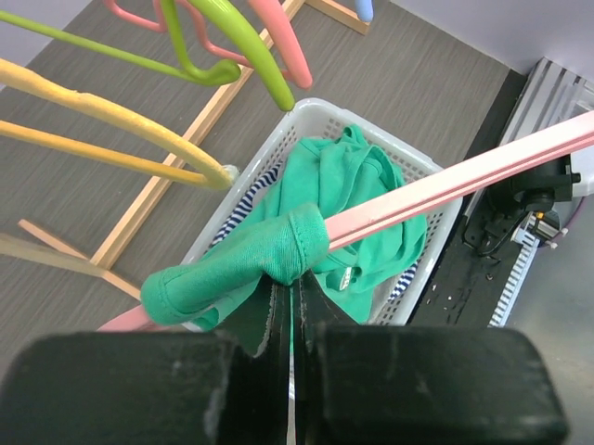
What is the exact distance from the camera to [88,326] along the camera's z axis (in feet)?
1.66

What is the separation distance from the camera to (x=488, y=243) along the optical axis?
22.55 inches

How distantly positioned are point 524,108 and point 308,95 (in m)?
0.40

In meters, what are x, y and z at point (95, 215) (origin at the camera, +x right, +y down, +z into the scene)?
(-0.307, -0.014, 0.548)

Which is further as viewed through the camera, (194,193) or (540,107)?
(540,107)

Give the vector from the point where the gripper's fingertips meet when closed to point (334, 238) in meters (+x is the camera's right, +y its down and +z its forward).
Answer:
(0.020, -0.012, 0.018)

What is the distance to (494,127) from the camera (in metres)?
0.65

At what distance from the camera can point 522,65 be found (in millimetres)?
696

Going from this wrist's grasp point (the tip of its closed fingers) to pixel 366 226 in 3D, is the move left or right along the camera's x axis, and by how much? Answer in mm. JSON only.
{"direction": "right", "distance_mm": 35}

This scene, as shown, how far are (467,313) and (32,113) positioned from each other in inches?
29.76

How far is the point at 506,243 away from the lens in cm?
58.3

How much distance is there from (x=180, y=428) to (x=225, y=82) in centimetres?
16.6

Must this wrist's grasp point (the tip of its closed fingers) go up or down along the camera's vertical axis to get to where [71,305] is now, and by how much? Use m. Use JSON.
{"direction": "down", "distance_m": 0.097}

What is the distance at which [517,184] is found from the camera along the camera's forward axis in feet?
1.62

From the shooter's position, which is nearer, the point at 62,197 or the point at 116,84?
the point at 62,197

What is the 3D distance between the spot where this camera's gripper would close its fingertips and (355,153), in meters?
0.25

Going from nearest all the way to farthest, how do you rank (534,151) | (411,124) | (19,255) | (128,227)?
(534,151)
(19,255)
(128,227)
(411,124)

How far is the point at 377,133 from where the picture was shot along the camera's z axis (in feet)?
1.63

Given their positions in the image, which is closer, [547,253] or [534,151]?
[534,151]

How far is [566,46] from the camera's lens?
0.65 metres

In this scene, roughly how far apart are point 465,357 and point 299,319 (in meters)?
0.06

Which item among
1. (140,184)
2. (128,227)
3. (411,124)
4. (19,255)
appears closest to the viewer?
(19,255)

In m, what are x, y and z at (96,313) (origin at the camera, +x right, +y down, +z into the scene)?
(-0.286, 0.127, 0.512)

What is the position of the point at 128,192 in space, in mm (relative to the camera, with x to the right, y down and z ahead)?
(-262, -50, 561)

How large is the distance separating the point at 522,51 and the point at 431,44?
0.18 metres

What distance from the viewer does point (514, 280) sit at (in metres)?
0.57

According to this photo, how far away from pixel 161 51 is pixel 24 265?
40.8 centimetres
